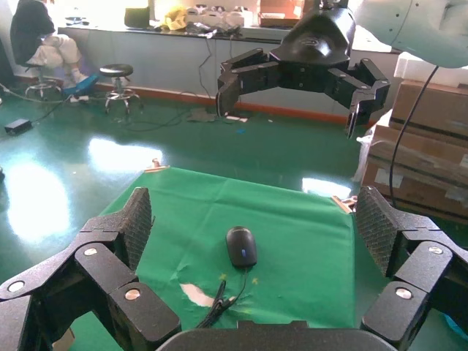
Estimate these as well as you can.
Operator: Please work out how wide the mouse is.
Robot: Approximately 2.4 inches.
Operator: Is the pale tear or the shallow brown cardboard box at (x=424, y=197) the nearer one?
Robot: The pale tear is closer.
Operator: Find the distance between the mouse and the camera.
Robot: It's 27.1 inches away.
